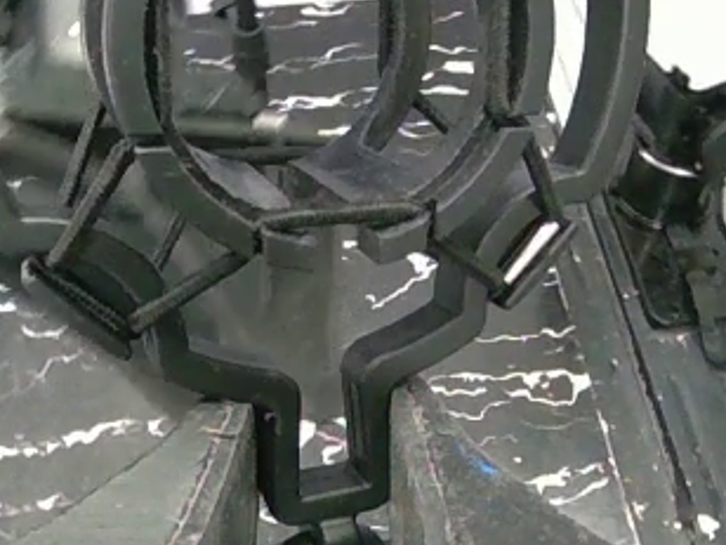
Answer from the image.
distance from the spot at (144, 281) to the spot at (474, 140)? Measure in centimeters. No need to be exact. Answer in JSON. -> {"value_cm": 5}
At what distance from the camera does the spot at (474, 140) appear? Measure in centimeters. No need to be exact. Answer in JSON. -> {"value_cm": 12}
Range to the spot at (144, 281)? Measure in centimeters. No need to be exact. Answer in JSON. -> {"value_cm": 12}
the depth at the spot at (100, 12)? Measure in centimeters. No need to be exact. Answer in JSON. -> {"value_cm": 10}
